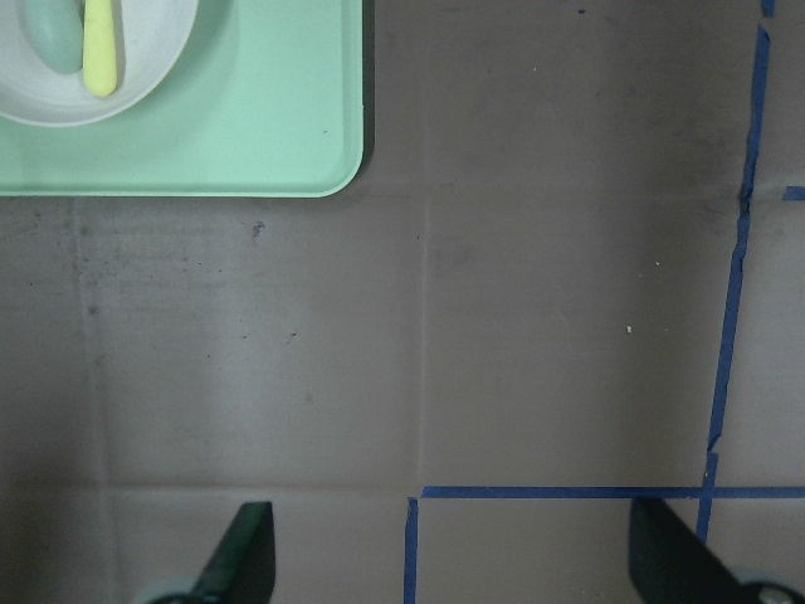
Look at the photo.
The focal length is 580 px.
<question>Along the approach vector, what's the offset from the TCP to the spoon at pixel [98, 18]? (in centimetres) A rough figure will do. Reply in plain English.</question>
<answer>To be level with the spoon at pixel [98, 18], the gripper must still advance 24 cm.</answer>
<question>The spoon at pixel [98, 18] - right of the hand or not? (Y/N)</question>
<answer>N</answer>
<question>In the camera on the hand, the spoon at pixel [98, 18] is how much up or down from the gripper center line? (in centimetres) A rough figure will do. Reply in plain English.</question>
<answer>For the arm to point straight at the spoon at pixel [98, 18], its up/down shift in the gripper's own frame is 22 cm up.</answer>
